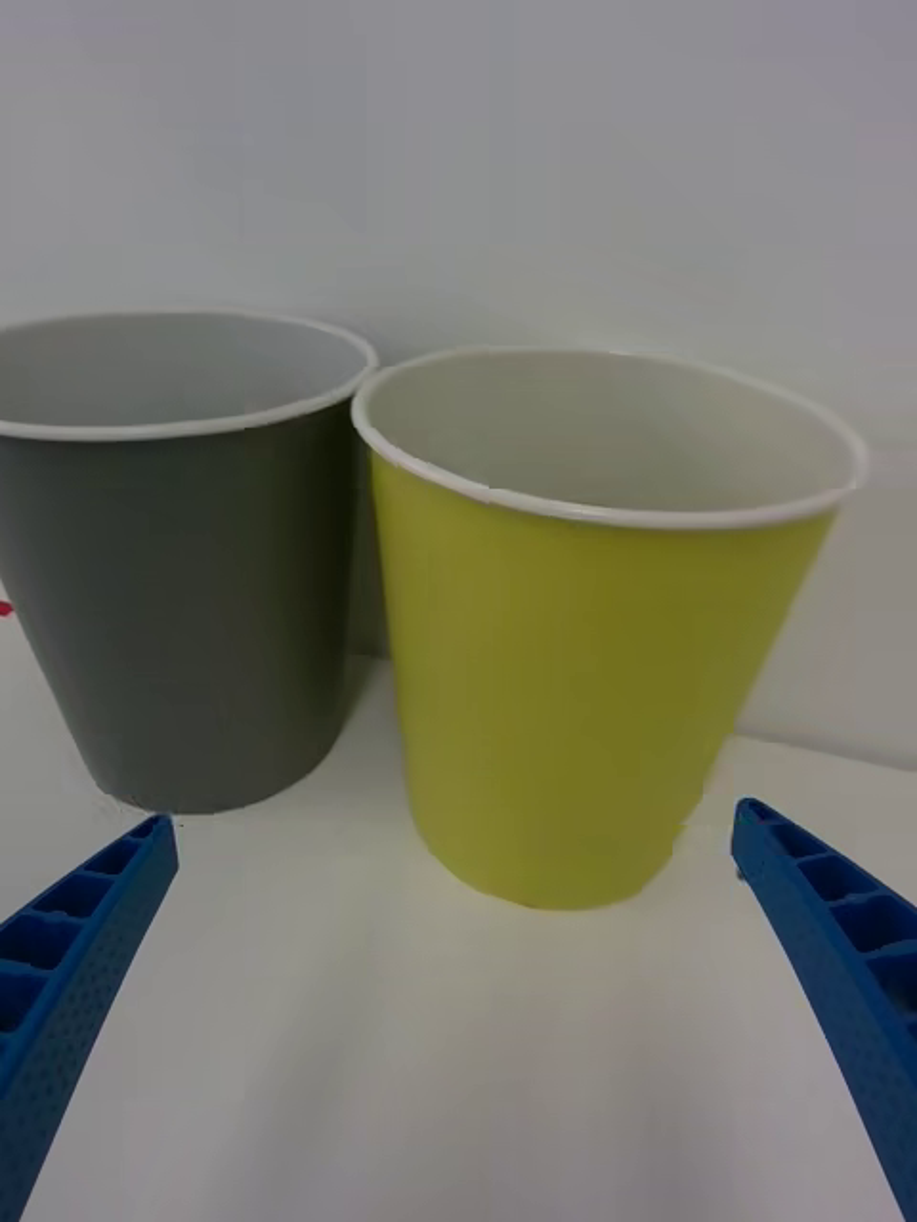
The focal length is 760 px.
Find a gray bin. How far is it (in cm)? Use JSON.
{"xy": [182, 575], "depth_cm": 31.6}
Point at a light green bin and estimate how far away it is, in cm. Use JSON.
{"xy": [593, 669], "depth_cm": 27.2}
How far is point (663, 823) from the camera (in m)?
0.35
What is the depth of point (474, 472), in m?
0.41
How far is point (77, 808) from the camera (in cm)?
41.2
